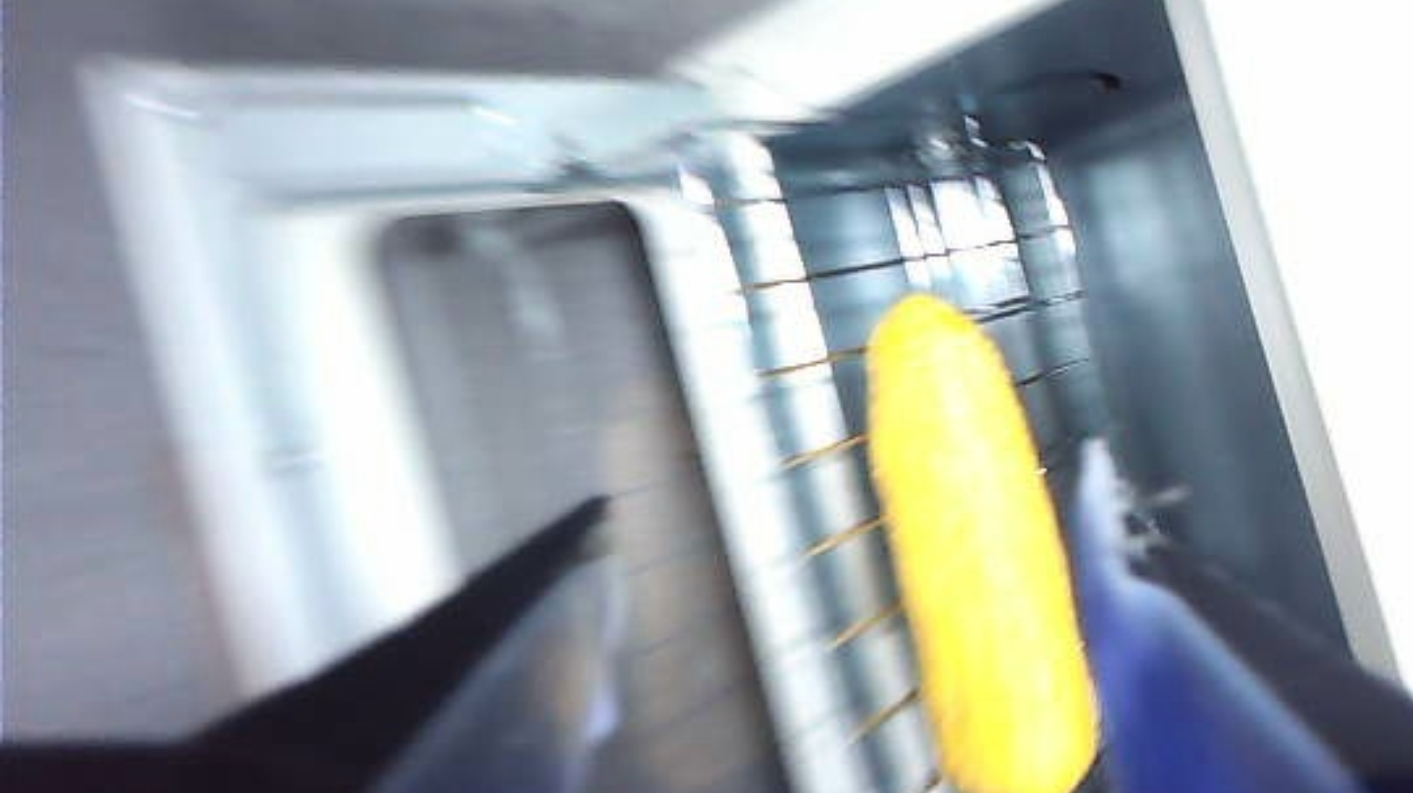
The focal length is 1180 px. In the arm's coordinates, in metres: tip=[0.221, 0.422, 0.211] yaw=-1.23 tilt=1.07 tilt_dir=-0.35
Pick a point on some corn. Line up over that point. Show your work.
Corn: at (982, 579)
Spot straight below the gripper: (154, 630)
Gap right in the image ≈ 0.158 m
Gap up in the image ≈ 0.020 m
Image right, in the arm's axes = (cos(yaw), sin(yaw)) = (cos(-1.23), sin(-1.23)) = (0.334, -0.942)
Image up, in the arm's axes = (-sin(yaw), cos(yaw)) = (0.942, 0.334)
Move = gap right × image right + gap up × image up = 0.158 × (0.334, -0.942) + 0.020 × (0.942, 0.334) = (0.072, -0.142) m
Target = tip + move = (0.221, 0.422) + (0.072, -0.142) = (0.293, 0.280) m
Length of the move = √(0.072² + (-0.142)²) = 0.159 m
Lined up before moving (within 0.02 m)? 0.159 ≥ 0.02, so no
